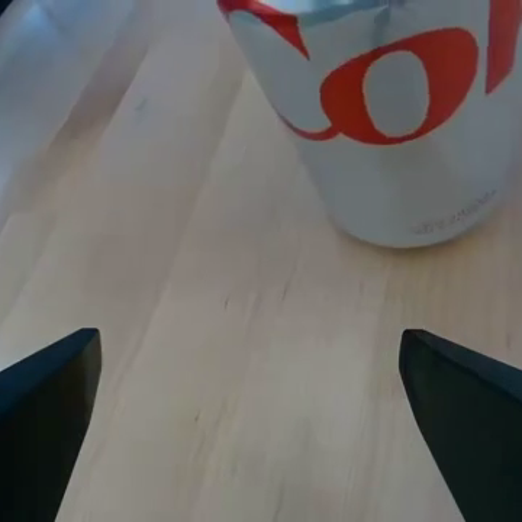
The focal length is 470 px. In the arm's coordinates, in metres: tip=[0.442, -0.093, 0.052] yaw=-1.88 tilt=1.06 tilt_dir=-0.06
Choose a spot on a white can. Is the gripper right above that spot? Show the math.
White can: pixel (395, 77)
Spot straight below the gripper: (308, 425)
Offset right in the image ≈ 0.048 m
Offset up in the image ≈ 0.051 m
Image right, in the arm's axes = (cos(yaw), sin(yaw)) = (cos(-1.88), sin(-1.88)) = (-0.304, -0.953)
Image up, in the arm's axes = (-sin(yaw), cos(yaw)) = (0.953, -0.304)
Move = offset right × image right + offset up × image up = 0.048 × (-0.304, -0.953) + 0.051 × (0.953, -0.304) = (0.034, -0.061) m
New position = tip + move = (0.442, -0.093) + (0.034, -0.061) = (0.476, -0.154) m
Distance to move = √(0.034² + (-0.061)²) = 0.070 m
Lined up (within 0.02 m)? 0.070 ≥ 0.02, so no
